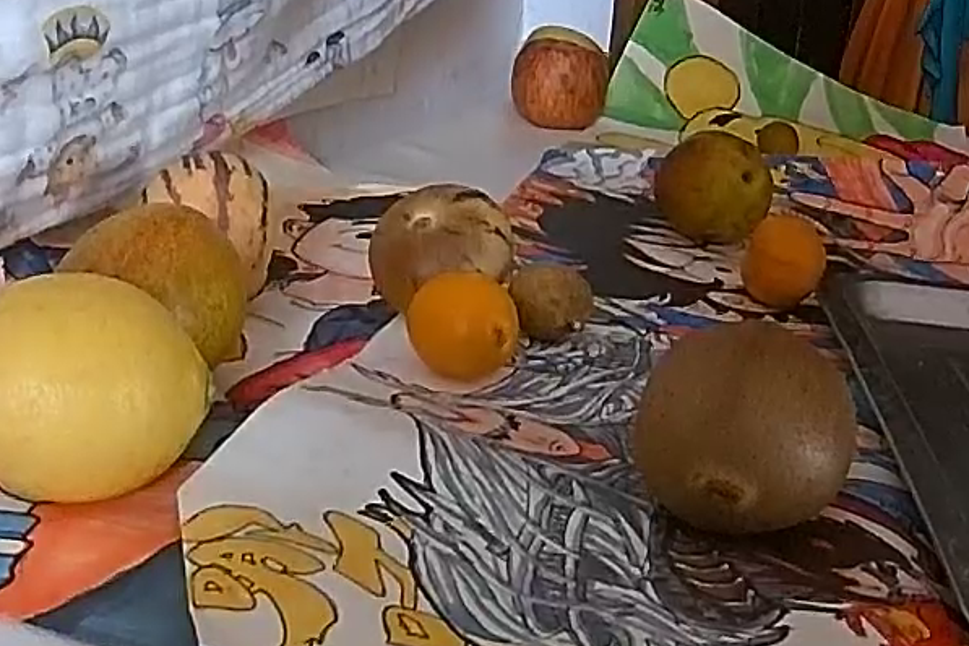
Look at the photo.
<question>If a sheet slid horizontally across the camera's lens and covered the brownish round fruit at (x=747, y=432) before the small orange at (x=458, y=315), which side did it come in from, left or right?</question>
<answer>right</answer>
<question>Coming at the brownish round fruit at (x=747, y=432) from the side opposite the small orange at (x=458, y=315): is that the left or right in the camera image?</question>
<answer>right</answer>
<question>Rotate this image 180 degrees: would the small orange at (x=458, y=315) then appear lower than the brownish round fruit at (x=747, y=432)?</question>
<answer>yes</answer>
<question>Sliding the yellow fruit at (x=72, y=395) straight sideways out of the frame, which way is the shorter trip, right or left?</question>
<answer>left</answer>
